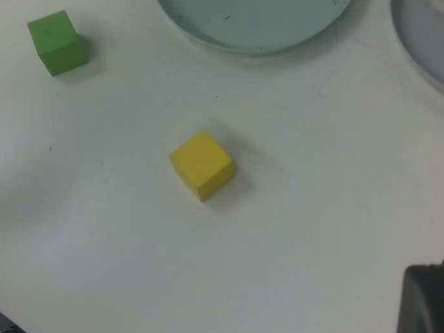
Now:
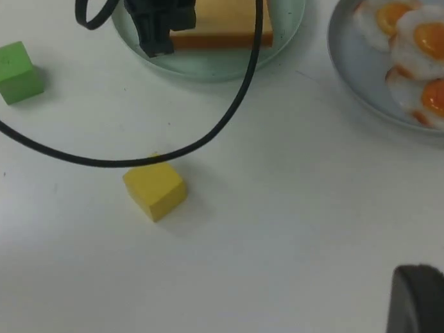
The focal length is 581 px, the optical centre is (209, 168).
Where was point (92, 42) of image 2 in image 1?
[136, 11]
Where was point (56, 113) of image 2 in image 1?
[100, 87]
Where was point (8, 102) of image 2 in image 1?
[52, 74]
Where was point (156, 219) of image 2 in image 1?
[203, 199]
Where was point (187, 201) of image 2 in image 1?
[236, 182]
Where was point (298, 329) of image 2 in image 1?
[351, 318]
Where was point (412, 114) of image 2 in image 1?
out of view
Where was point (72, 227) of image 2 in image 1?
[119, 207]
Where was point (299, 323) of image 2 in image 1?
[352, 313]
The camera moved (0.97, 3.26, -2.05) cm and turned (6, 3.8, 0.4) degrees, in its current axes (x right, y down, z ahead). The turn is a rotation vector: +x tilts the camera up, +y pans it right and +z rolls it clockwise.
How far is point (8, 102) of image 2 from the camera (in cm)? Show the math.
Same point in image 1: (52, 74)
Lens distortion: small
Without the rotation = (52, 74) rotated by (-6, -3.8, -0.4) degrees = (11, 136)
Disparity in y = 136 - 102 = 34 px
Pixels from centre = 136 - 168 = -32 px
Depth = (focal length * move down - pixels from centre * move ahead) / disparity = (581 * 3.26 - (-32) * (-2.05)) / 34 = (1894.06 - 65.6) / 34 = 1828.46 / 34 = 53.8 cm
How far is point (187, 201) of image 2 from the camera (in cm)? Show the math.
Same point in image 1: (236, 182)
Lens distortion: small
Without the rotation = (236, 182) rotated by (-6, -3.8, -0.4) degrees = (198, 243)
Disparity in y = 243 - 201 = 42 px
Pixels from centre = 243 - 168 = 75 px
Depth = (focal length * move down - pixels from centre * move ahead) / disparity = (581 * 3.26 - 75 * (-2.05)) / 42 = (1894.06 - (-153.75)) / 42 = 2047.81 / 42 = 48.8 cm
